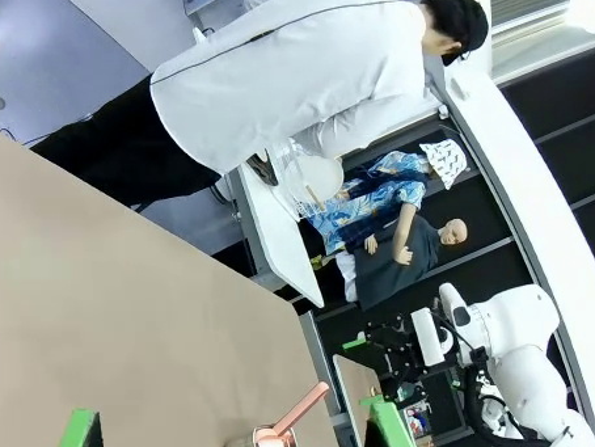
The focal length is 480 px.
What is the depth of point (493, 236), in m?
2.95
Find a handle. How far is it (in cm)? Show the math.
Position in the image: (321, 389)
Opposite edges: (276, 432), (326, 384)
Size in the image = √((326 − 276)² + (432 − 384)²) = 69 px
Physical size ≈ 10.7 cm
Distance from the camera = focal length × physical size / size in the image = 480 × 10.7 / 69 = 74.4 cm
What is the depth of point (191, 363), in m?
0.69
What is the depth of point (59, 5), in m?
2.59
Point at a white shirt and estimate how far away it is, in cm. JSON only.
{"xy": [326, 81], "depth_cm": 97.0}
